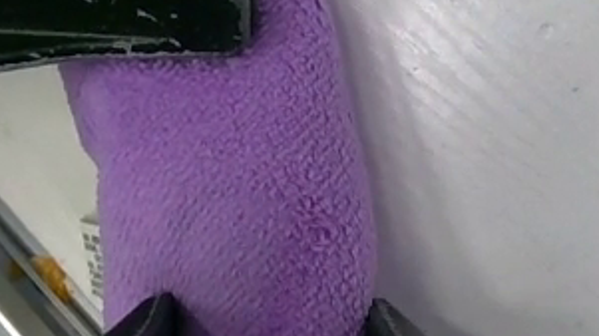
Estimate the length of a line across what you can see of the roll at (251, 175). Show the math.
True size ≈ 4.9 cm
Opposite edges: (99, 203), (365, 156)
Size in pixels = sqrt((365 - 99)^2 + (203 - 156)^2) = 270 px
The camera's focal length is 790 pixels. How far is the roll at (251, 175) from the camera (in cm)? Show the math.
Depth = focal length * true size / size in pixels = 790 * 4.9 / 270 = 14.3 cm
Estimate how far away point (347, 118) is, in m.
0.141
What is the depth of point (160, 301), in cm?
13.4
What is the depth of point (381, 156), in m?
0.152
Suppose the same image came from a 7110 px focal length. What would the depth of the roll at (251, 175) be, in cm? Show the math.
Depth = focal length * true size / size in pixels = 7110 * 4.9 / 270 = 129.0 cm
